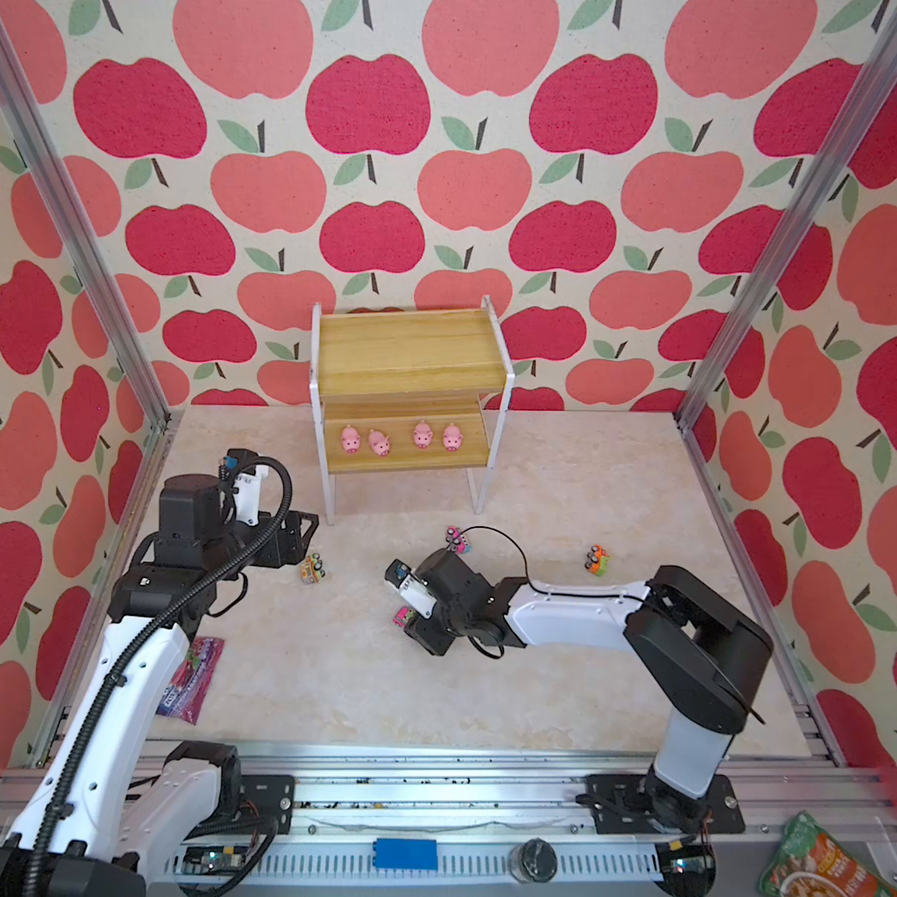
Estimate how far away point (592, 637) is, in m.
0.57
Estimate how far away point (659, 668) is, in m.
0.49
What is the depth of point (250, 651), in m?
0.90
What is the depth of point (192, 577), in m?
0.53
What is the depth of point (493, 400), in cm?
126.3
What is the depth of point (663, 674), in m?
0.49
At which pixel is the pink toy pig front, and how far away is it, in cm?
(452, 436), 95.0 cm
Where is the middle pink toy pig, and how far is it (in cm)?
(380, 443), 93.6 cm
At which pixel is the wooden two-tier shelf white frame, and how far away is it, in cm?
(395, 390), 80.2 cm
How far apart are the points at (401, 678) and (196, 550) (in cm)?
44.9
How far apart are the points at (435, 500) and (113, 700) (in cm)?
72.7
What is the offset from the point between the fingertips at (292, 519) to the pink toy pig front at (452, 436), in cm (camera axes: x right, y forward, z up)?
24.2, 17.9, 12.6
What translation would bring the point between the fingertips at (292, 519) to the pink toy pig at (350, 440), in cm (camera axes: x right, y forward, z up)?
6.8, 17.2, 11.9
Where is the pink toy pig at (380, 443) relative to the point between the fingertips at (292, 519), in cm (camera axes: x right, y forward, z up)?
11.8, 16.5, 11.2
